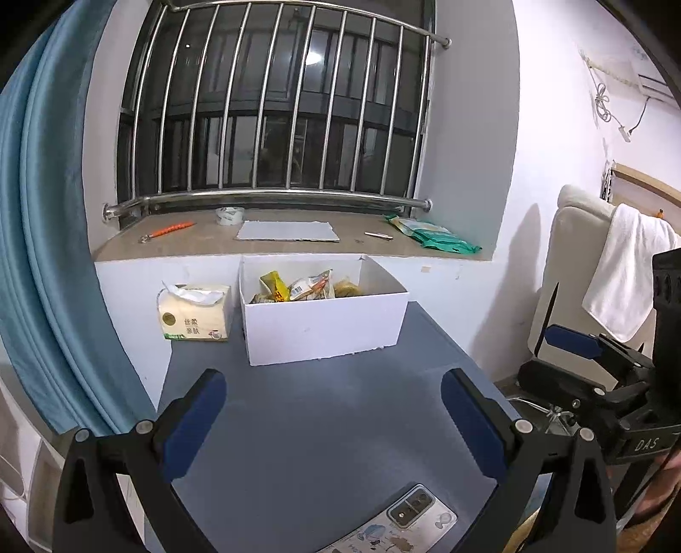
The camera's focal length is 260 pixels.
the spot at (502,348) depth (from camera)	40 in
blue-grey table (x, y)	(324,426)
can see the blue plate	no
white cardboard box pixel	(324,326)
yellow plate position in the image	not in the image
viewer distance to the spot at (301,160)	35 in
